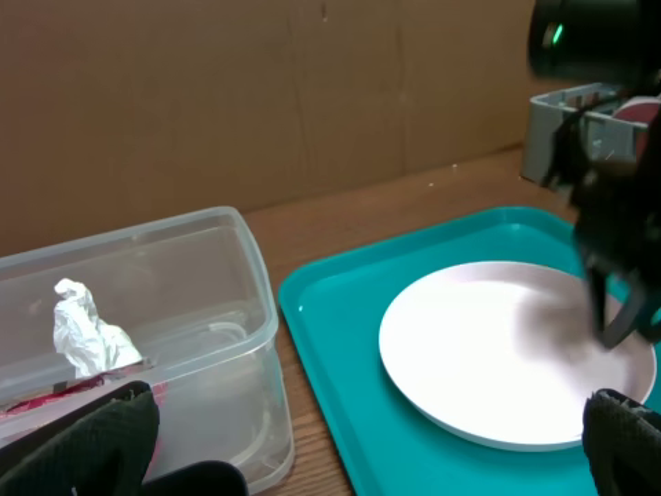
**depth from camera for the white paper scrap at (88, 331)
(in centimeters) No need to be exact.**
around 29 cm

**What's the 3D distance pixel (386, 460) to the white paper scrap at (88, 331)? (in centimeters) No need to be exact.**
around 20 cm

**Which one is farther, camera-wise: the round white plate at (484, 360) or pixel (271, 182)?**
pixel (271, 182)

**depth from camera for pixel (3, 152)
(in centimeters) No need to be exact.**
around 52 cm

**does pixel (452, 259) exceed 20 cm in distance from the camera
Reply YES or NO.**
YES

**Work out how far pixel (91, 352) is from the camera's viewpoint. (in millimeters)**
around 291 mm

